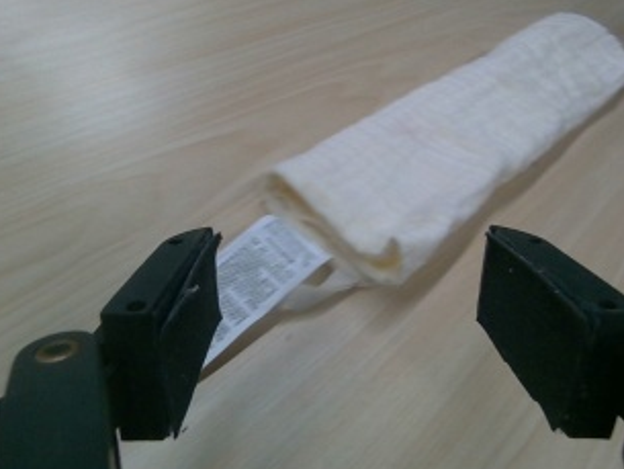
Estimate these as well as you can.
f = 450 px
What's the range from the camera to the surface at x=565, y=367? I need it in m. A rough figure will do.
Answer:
The surface at x=565, y=367 sits about 0.07 meters away.
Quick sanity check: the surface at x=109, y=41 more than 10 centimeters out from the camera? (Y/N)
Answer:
Y
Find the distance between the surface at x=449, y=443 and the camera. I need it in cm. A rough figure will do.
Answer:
It's 15 centimeters away.
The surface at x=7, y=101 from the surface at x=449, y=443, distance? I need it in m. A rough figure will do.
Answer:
Somewhere around 0.24 meters.
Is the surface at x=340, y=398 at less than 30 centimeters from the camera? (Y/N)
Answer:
Y
